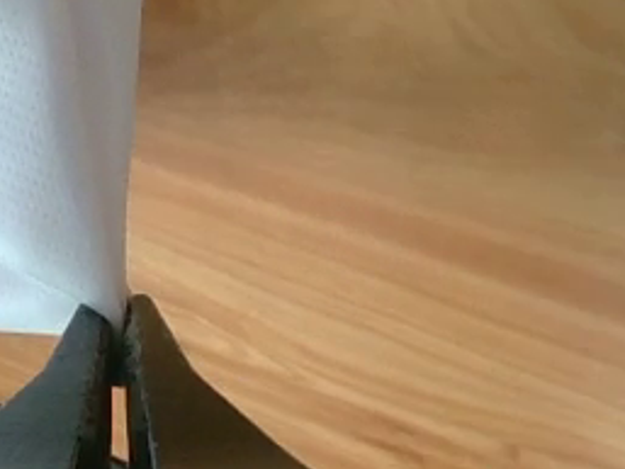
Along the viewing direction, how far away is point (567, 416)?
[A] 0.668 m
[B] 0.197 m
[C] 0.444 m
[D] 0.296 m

[B] 0.197 m

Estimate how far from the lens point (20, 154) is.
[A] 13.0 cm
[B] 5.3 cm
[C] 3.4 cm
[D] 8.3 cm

[A] 13.0 cm

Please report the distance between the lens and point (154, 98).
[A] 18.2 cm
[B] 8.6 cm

[A] 18.2 cm

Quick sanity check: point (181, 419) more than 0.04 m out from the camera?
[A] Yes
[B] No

[A] Yes

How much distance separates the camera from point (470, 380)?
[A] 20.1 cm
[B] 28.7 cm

[A] 20.1 cm

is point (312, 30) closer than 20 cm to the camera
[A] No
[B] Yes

[B] Yes

